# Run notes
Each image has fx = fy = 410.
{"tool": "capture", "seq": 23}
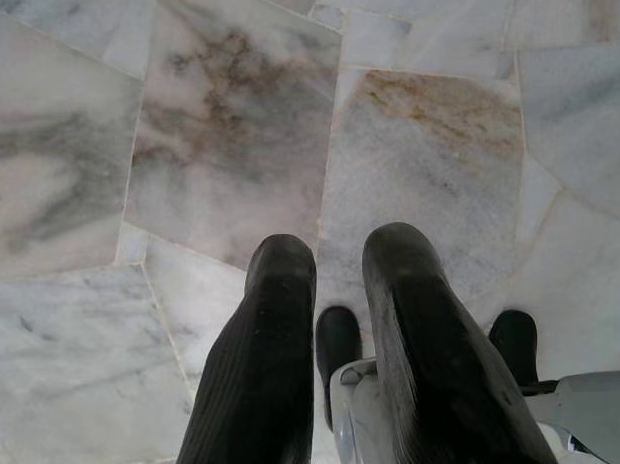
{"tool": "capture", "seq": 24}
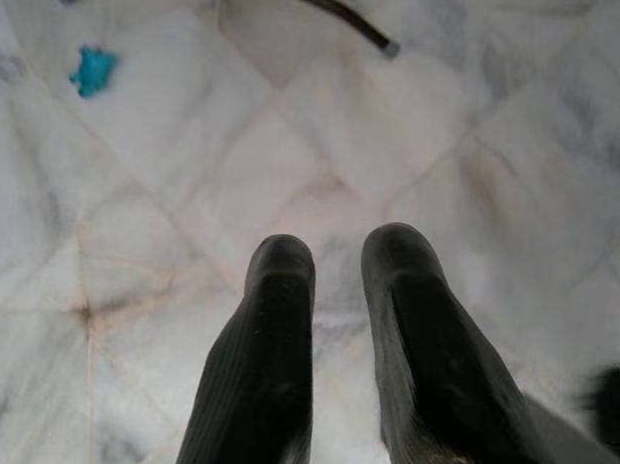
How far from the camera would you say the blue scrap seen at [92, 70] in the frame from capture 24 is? 74.2 cm
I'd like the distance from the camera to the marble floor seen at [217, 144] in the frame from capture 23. 65.4 cm
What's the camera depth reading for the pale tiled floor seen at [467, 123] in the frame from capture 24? 66.0 cm
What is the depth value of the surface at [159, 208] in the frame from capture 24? 69.7 cm
